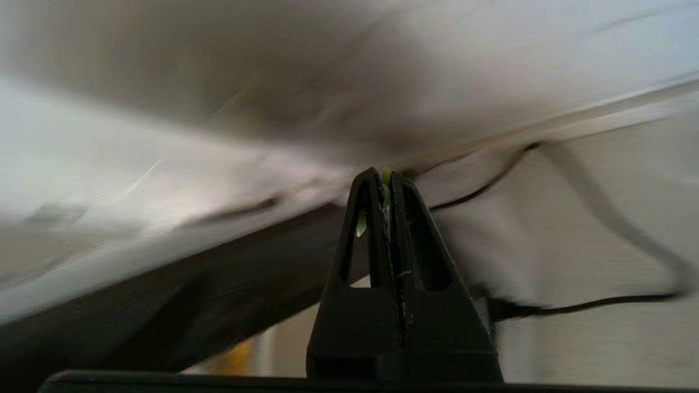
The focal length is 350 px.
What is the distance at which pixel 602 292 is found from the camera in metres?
0.359

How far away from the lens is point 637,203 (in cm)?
35.0

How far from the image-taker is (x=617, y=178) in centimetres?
36.3

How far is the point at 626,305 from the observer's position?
344 millimetres

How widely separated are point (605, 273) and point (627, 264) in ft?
0.067

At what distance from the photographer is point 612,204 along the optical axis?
14.35 inches

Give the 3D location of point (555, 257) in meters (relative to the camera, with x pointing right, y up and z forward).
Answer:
(0.229, -0.069, 0.393)

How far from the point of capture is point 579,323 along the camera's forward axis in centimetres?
36.9

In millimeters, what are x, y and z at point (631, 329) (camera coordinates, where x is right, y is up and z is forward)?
(272, -130, 339)

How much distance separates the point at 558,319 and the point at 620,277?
0.250ft

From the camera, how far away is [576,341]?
368 millimetres

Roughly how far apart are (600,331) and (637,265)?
0.247ft

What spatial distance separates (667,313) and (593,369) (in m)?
0.088

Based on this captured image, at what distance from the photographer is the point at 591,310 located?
0.363 metres

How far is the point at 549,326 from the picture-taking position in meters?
0.388

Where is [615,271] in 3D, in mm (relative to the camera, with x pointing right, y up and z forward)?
(268, -76, 354)

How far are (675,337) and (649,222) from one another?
10.5 centimetres
